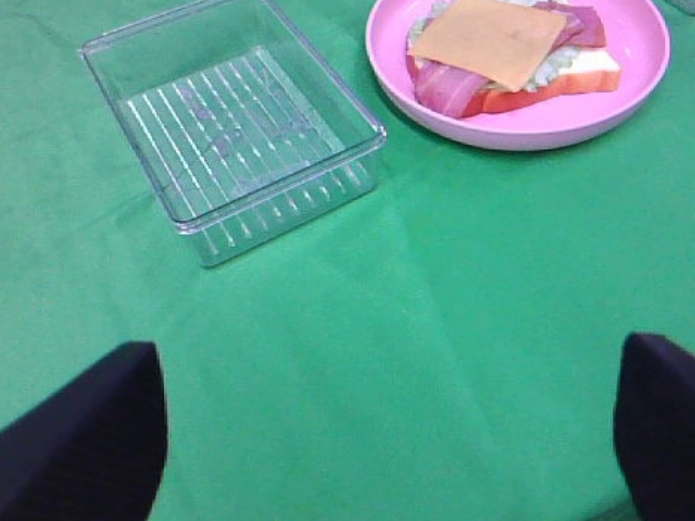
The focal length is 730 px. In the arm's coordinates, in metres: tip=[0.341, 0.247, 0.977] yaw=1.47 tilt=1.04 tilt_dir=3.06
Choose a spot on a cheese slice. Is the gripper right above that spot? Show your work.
Cheese slice: pixel (498, 41)
Spot straight below the gripper: below the picture
Gap right in the picture ≈ 0.075 m
Gap up in the picture ≈ 0.351 m
Picture right, in the arm's axes = (cos(yaw), sin(yaw)) = (cos(1.47), sin(1.47)) = (0.101, 0.995)
Picture up, in the arm's axes = (-sin(yaw), cos(yaw)) = (-0.995, 0.101)
Move = gap right × picture right + gap up × picture up = 0.075 × (0.101, 0.995) + 0.351 × (-0.995, 0.101) = (-0.342, 0.110) m
Goal = tip + move = (0.341, 0.247) + (-0.342, 0.110) = (-0.001, 0.357) m
Length of the move = √((-0.342)² + 0.110²) = 0.359 m
Lined up (within 0.02 m)? 0.359 ≥ 0.02, so no
